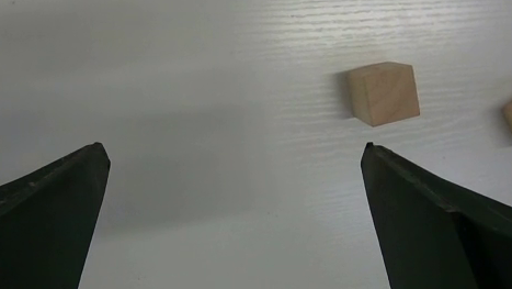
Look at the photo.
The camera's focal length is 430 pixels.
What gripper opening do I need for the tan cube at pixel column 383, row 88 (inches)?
1.5 inches.
